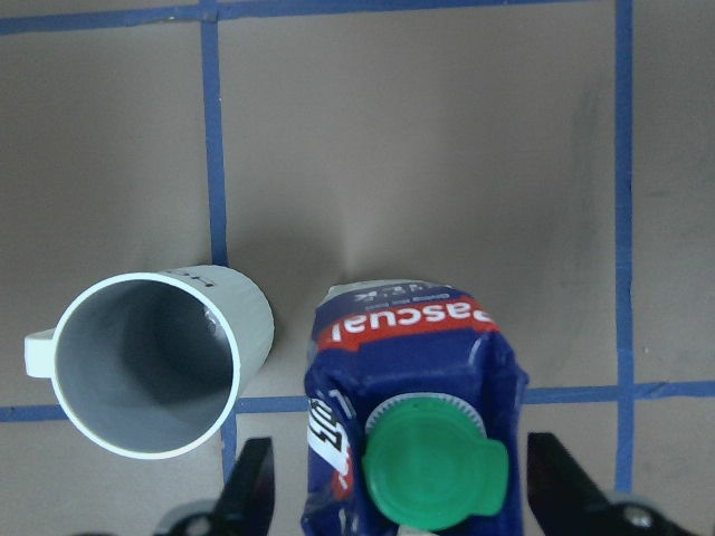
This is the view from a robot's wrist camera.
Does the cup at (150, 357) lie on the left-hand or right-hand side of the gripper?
Left.
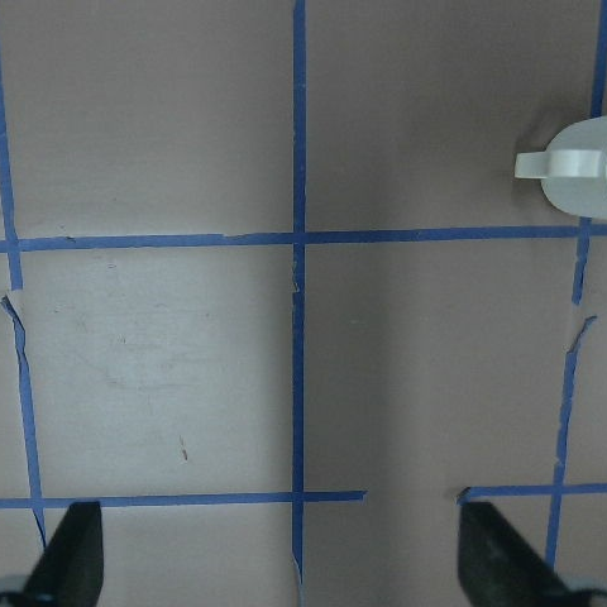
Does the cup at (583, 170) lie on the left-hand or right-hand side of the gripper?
Right.
